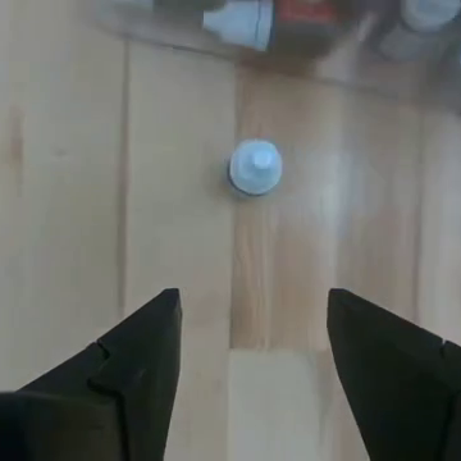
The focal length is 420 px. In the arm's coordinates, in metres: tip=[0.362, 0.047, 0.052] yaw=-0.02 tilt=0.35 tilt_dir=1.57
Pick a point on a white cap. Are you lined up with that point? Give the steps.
White cap: at (255, 165)
Where the gripper would land: (241, 274)
Error right in the picture ~ 0.001 m
Error up in the picture ~ 0.039 m
Picture right, in the arm's axes = (cos(yaw), sin(yaw)) = (cos(-0.02), sin(-0.02)) = (1.000, -0.020)
Picture up, in the arm's axes = (-sin(yaw), cos(yaw)) = (0.020, 1.000)
Move = error right * picture right + error up * picture up = 0.001 * (1.000, -0.020) + 0.039 * (0.020, 1.000) = (0.002, 0.039) m
New position = tip + move = (0.362, 0.047) + (0.002, 0.039) = (0.364, 0.086) m
Length of the move = sqrt(0.002**2 + 0.039**2) = 0.039 m
Lined up (within 0.02 m)? 0.039 >= 0.02, so no
